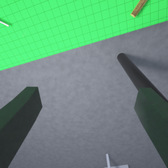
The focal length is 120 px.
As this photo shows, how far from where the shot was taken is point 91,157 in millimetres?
2143

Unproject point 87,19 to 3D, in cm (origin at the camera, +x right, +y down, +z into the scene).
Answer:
(0.6, -13.1, 24.5)

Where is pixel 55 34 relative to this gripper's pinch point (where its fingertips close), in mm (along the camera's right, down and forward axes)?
(-65, -118, 164)

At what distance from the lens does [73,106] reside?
155.0 cm

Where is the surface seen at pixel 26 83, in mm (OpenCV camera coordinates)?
(-656, -9, 1377)

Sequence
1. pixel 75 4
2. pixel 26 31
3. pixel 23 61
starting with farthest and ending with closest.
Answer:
pixel 23 61, pixel 26 31, pixel 75 4

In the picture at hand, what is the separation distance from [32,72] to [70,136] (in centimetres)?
114.3

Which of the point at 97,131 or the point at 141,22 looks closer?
the point at 141,22

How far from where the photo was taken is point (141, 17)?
0.242 metres

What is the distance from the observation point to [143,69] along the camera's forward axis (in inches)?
50.13

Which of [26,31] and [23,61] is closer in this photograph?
[26,31]

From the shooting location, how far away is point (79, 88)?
55.41 inches

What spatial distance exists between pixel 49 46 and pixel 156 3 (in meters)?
0.229

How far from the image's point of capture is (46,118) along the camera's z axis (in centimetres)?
166.4

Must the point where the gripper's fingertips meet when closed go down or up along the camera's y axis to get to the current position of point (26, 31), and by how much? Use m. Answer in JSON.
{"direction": "up", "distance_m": 0.123}

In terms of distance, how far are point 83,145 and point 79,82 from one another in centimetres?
118.7

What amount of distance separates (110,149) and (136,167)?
812 millimetres

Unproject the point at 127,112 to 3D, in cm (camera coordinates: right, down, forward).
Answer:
(56.3, 37.1, 158.6)

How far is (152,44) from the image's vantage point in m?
1.139

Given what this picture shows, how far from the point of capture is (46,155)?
7.026 feet

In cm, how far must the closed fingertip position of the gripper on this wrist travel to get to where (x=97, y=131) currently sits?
183.8

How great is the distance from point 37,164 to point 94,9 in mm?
2814

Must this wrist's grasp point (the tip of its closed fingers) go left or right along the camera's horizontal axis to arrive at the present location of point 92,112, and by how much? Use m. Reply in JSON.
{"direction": "right", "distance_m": 0.113}

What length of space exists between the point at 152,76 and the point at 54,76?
1.067 metres

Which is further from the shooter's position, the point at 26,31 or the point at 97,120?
the point at 97,120

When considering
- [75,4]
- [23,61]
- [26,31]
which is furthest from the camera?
[23,61]

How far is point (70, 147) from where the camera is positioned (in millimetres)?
1998
